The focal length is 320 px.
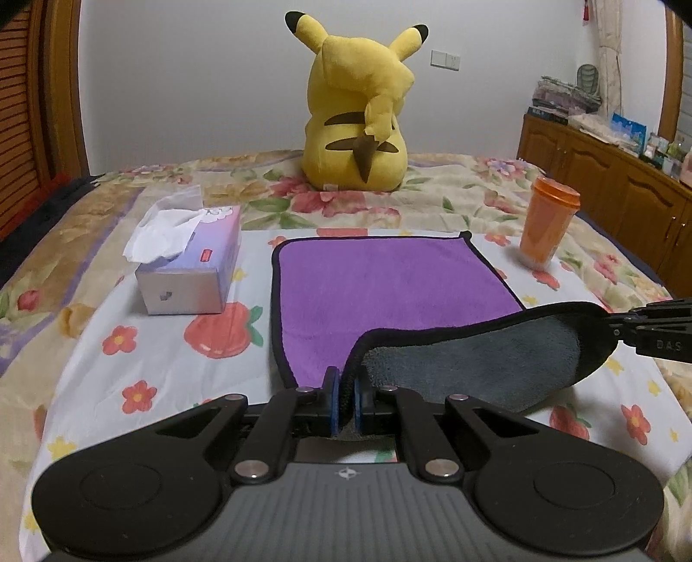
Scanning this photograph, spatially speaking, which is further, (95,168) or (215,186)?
(95,168)

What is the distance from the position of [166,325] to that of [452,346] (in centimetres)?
26.8

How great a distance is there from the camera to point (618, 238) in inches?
41.38

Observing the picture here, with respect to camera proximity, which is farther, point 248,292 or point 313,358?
point 248,292

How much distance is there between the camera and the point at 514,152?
169.7cm

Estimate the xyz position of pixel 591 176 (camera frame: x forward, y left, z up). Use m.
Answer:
(1.153, -1.180, 0.600)

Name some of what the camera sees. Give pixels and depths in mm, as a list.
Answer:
- tissue box (190, 268): 277 mm
- floral bed (130, 368): 239 mm

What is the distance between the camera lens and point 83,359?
0.232m

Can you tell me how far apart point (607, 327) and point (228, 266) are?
368 mm

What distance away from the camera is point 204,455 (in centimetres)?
6.2

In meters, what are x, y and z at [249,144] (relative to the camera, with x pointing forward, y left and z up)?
(1.444, 0.505, 0.785)

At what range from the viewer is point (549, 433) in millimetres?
65

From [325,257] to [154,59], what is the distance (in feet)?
5.223

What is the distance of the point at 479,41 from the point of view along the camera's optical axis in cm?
123.0

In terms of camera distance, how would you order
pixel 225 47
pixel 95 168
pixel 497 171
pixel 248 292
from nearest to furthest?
pixel 248 292 → pixel 497 171 → pixel 225 47 → pixel 95 168

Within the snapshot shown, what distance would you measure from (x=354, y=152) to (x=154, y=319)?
47.7 centimetres

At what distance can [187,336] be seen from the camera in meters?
0.281

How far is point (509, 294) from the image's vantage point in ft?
1.229
